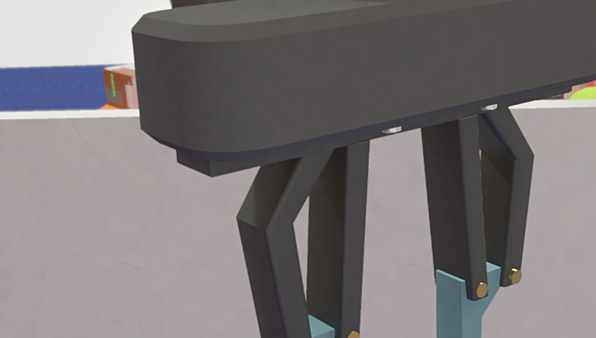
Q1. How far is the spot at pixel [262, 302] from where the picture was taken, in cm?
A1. 24.1

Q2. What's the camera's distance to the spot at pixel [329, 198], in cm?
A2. 24.3

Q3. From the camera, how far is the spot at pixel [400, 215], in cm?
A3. 60.4

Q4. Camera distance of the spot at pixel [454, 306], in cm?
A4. 27.8

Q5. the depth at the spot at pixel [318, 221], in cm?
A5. 24.8

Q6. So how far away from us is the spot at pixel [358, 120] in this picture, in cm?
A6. 21.4

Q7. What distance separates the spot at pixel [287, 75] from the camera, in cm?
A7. 19.9

